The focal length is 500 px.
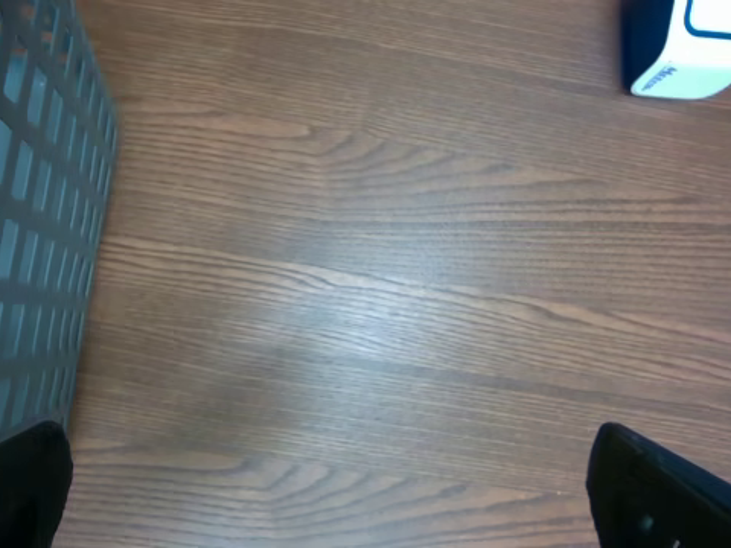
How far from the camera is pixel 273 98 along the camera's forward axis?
1.421 feet

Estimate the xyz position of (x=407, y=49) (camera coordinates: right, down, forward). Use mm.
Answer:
(38, -208, 462)

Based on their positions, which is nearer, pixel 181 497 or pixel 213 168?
pixel 181 497

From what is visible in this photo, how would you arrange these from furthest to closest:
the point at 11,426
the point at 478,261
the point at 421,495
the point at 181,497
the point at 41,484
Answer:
the point at 478,261, the point at 421,495, the point at 181,497, the point at 11,426, the point at 41,484

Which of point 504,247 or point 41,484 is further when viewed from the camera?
point 504,247

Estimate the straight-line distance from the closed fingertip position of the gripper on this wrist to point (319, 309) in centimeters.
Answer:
32.3

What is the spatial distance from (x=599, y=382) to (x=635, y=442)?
1.338 ft

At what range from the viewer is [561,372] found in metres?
0.448

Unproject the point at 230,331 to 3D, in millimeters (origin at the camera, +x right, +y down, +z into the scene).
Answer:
(-112, 47, 401)

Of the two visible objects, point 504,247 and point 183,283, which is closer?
point 183,283

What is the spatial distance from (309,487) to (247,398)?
0.291ft

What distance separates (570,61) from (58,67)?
44.3 centimetres

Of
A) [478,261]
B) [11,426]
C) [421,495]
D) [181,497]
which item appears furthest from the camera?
[478,261]

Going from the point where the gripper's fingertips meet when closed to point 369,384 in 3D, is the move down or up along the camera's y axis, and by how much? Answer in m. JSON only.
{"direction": "down", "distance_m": 0.058}

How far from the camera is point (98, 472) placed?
37.1cm

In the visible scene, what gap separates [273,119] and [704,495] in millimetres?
417

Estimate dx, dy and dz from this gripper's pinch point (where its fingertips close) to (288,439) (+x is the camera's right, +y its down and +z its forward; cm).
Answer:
(-5.4, 10.1, 30.4)

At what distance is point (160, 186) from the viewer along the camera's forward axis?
1.331 ft

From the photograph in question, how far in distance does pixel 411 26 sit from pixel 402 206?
17.4cm

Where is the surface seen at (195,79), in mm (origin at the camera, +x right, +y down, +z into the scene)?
(-150, -171, 423)

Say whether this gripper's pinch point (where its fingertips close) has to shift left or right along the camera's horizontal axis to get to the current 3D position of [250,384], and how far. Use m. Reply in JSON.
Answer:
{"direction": "left", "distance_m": 0.085}

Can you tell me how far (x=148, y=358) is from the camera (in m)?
0.387

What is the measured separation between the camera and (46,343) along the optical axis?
0.274 m

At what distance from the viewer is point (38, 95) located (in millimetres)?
221

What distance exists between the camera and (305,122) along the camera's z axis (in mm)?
435

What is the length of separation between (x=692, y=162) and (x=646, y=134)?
0.170 ft

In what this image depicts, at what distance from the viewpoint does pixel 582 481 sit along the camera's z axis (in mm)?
94
